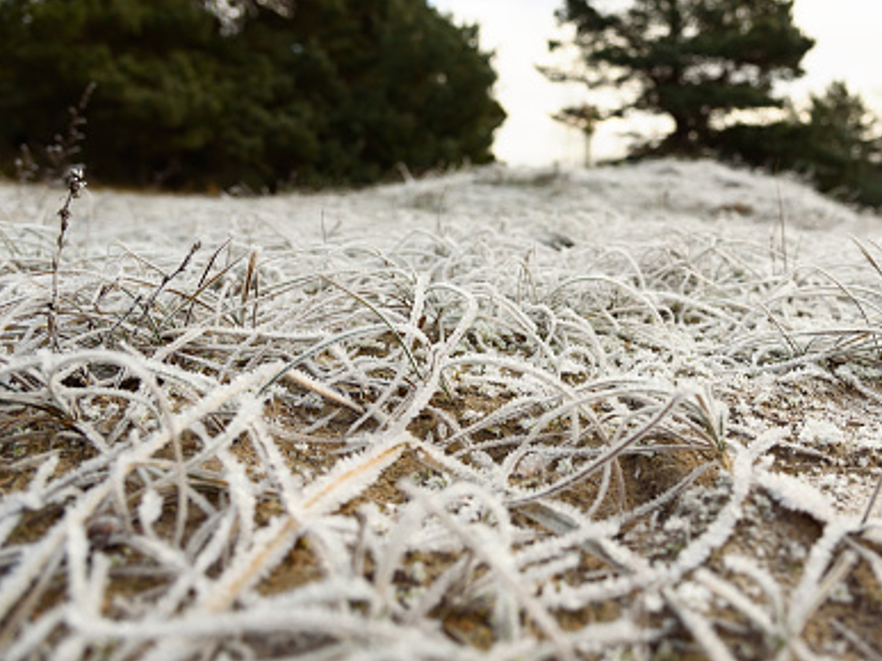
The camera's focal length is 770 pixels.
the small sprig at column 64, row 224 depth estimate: 51 cm
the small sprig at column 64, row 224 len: 12 cm
